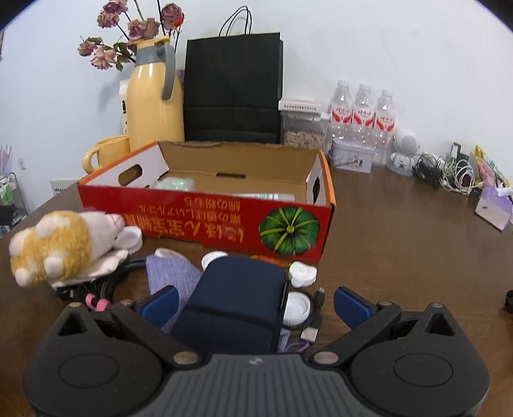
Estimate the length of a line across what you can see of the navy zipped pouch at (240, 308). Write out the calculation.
Real size: about 6.9 cm
Endpoints: (188, 299), (283, 317)
Apparent size = sqrt((283 - 188)^2 + (317 - 299)^2) = 97 px
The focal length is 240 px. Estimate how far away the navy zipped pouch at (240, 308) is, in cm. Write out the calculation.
Depth = focal length * real size / apparent size = 240 * 6.9 / 97 = 17.1 cm
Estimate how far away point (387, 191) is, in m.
0.447
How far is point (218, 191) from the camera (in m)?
0.401
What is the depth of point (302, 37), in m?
0.487
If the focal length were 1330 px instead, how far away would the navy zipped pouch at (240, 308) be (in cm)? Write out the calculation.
Depth = focal length * real size / apparent size = 1330 * 6.9 / 97 = 94.6 cm
